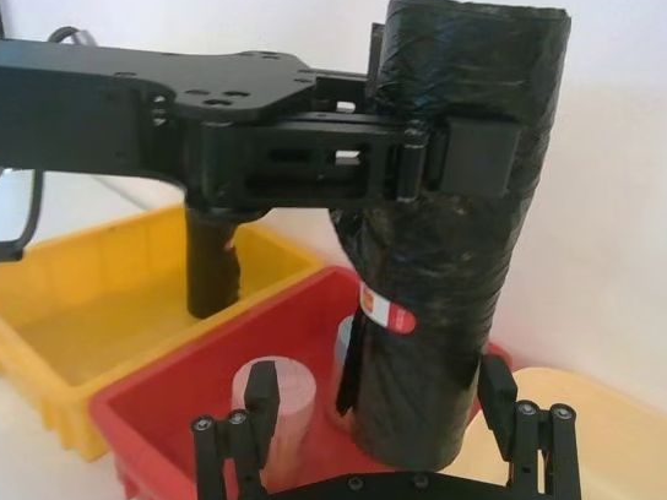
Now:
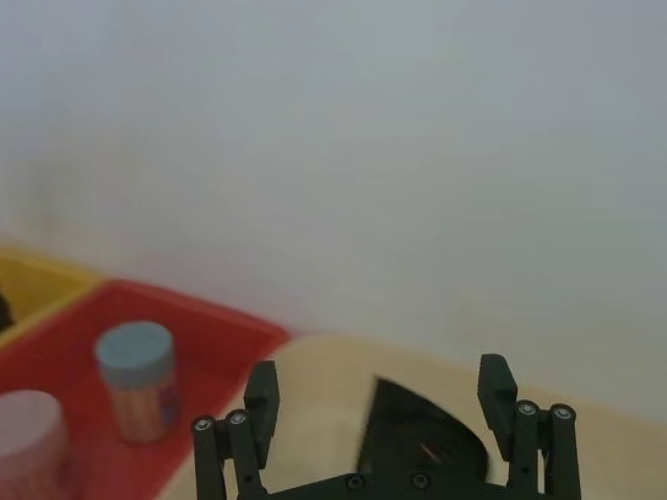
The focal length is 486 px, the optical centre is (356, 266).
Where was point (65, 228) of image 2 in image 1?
[298, 209]
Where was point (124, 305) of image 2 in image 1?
[342, 292]
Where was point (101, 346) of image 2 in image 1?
[342, 329]
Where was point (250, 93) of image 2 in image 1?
hidden
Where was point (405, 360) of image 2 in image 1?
[640, 415]
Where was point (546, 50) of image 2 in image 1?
out of view
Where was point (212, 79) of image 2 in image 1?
hidden
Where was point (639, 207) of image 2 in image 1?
out of view
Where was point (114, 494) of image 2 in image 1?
[328, 474]
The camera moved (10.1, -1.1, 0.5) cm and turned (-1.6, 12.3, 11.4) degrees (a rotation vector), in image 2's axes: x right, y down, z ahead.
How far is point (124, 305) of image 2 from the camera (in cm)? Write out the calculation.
In image 1: (342, 292)
Lens distortion: small
With the camera's turn undone = (342, 292) rotated by (1.6, -12.3, -11.4) degrees = (240, 292)
Shift in x = 240 - 124 = 116 px
Pixels from centre = 240 - 356 = -116 px
Depth = (focal length * move right - pixels from centre * move ahead) / shift = (486 * 10.1 - (-116) * 0.5) / 116 = (4908.6 - (-58)) / 116 = 4966.6 / 116 = 42.8 cm
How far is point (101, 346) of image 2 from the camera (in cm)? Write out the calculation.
In image 1: (342, 329)
Lens distortion: small
With the camera's turn undone = (342, 329) rotated by (1.6, -12.3, -11.4) degrees = (248, 329)
Shift in x = 248 - 101 = 147 px
Pixels from centre = 248 - 356 = -108 px
Depth = (focal length * move right - pixels from centre * move ahead) / shift = (486 * 10.1 - (-108) * 0.5) / 147 = (4908.6 - (-54)) / 147 = 4962.6 / 147 = 33.8 cm
